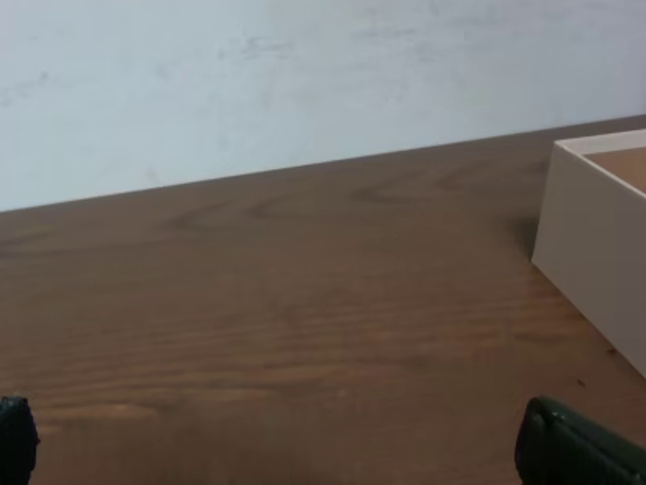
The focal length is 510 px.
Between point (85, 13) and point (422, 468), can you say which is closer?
point (422, 468)

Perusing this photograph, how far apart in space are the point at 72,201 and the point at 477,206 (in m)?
0.453

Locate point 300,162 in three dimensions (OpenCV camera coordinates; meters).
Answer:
(-0.029, -0.098, 0.623)

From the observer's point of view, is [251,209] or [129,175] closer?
[251,209]

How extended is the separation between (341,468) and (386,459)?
0.025 meters

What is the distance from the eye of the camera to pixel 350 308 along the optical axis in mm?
391

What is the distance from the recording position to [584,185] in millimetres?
347

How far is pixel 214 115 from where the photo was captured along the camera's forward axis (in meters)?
0.571

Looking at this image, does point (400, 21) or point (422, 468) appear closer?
point (422, 468)

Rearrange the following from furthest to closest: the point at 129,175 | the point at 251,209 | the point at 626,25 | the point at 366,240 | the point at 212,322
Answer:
the point at 626,25 > the point at 129,175 > the point at 251,209 > the point at 366,240 > the point at 212,322

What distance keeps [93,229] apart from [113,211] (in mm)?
43

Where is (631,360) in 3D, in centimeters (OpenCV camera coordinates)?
(18.8, 7.3, 33.3)

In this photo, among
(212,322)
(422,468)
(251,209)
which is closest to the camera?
(422,468)

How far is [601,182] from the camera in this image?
1.080ft

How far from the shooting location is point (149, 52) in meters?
0.522

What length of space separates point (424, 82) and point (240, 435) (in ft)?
1.511

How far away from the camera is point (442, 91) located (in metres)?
0.616

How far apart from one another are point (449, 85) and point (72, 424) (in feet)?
1.728

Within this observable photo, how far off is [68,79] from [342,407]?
44.4cm

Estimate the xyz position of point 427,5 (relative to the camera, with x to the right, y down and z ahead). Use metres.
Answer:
(0.111, -0.255, 0.562)

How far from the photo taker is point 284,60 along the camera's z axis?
0.557 meters

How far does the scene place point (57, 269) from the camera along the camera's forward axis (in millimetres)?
459

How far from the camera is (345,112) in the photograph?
1.979 ft
